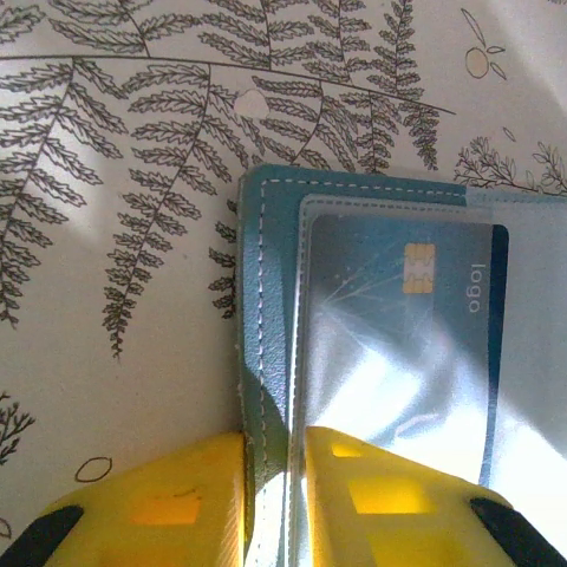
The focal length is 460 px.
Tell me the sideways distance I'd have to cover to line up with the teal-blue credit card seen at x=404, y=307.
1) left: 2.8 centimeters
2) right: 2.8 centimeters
2

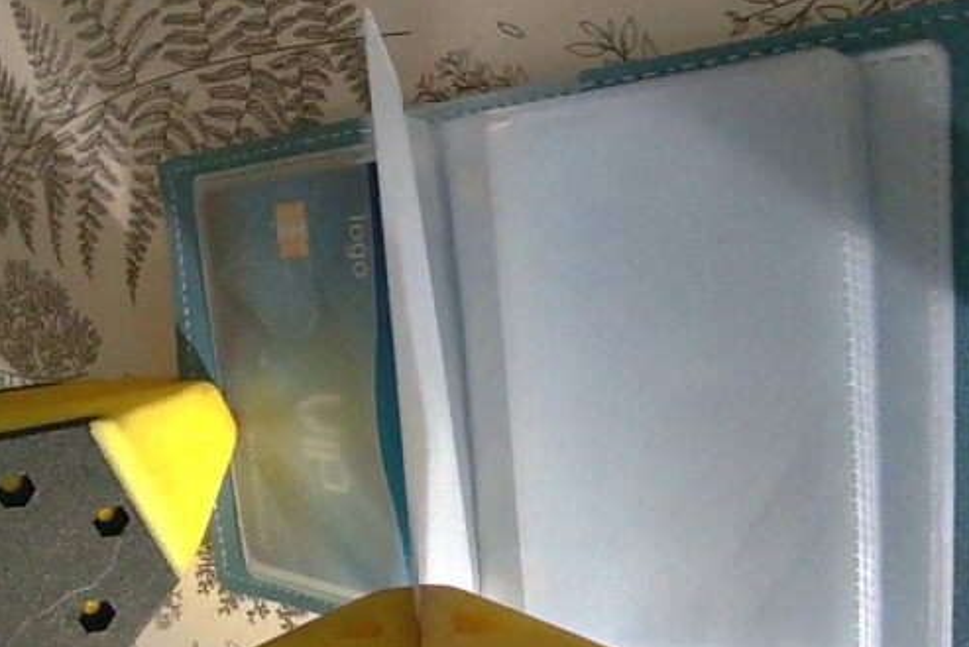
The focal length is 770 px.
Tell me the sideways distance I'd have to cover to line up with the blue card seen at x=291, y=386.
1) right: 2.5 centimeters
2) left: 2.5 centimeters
2

